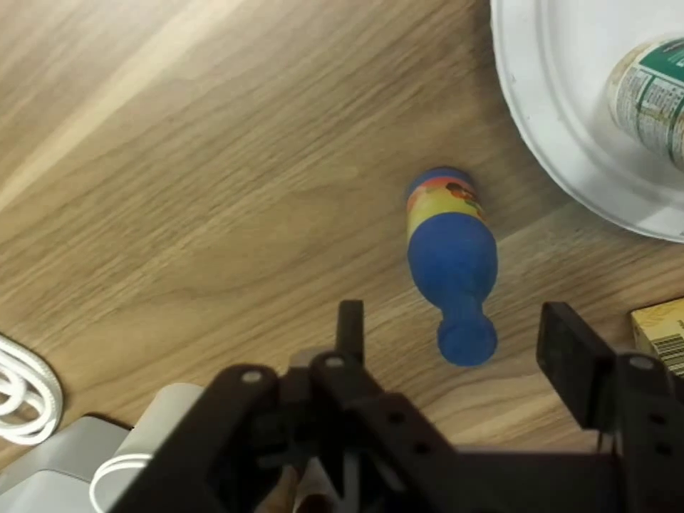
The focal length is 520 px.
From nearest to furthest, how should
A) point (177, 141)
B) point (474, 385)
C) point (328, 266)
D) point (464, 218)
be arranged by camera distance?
point (464, 218) → point (177, 141) → point (328, 266) → point (474, 385)

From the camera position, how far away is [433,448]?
8.7 centimetres

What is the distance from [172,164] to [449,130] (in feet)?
0.420

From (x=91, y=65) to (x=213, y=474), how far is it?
202 mm

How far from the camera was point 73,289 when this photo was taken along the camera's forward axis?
28.9cm

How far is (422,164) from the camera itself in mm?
236

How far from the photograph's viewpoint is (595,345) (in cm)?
13.1

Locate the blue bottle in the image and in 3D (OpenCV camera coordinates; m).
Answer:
(451, 259), at (0.037, 0.001, 0.174)

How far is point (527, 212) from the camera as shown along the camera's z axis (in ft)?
0.798

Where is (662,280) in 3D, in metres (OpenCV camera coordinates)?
(0.159, 0.012, 0.255)

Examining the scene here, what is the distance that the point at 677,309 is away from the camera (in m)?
0.250

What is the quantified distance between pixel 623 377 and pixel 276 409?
0.077 metres

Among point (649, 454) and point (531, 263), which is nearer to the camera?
point (649, 454)

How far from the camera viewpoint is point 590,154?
0.685 ft

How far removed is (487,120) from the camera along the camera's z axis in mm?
224

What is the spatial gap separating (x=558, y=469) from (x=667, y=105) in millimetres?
134

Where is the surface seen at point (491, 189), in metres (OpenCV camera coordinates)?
(0.069, -0.031, 0.239)

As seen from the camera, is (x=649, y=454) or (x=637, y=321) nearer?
(x=649, y=454)
